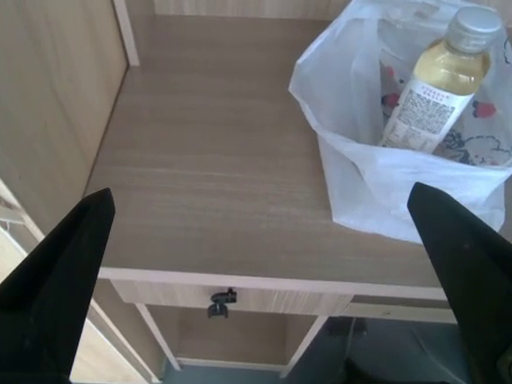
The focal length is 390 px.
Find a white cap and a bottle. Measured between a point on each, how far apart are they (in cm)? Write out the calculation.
White cap: pixel (476, 23), depth ~ 30.5 cm
Bottle: pixel (453, 63), depth ~ 32.8 cm
Difference in the image plane ~ 2.3 cm
Depth difference = 32.8 - 30.5 = 2.3 cm
Total distance = sqrt(difference in the image plane**2 + depth difference**2) = sqrt(2.3**2 + 2.3**2) = 3.3 cm
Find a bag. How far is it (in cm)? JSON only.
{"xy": [354, 68], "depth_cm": 48.3}
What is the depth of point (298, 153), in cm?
45.6
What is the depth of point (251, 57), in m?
0.557
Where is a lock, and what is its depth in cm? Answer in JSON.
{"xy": [222, 298], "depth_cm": 40.5}
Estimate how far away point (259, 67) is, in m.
0.545
